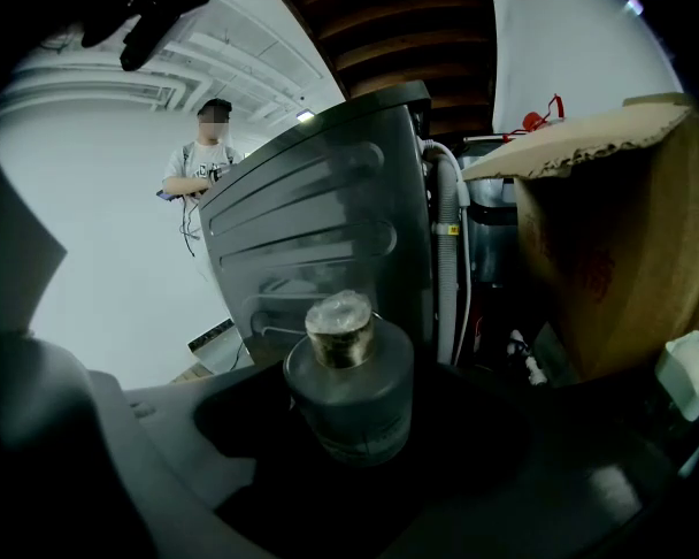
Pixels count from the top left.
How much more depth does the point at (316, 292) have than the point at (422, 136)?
~9.9 cm
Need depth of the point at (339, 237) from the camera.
~23.2 cm
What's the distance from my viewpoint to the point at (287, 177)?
~22.9 cm
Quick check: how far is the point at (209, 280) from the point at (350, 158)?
~176.1 cm
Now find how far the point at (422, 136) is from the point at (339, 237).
~18.3 cm
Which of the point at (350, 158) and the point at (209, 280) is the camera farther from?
the point at (209, 280)
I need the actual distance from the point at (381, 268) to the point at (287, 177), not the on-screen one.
~19.2 cm
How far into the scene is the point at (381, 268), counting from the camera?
~22.4 cm
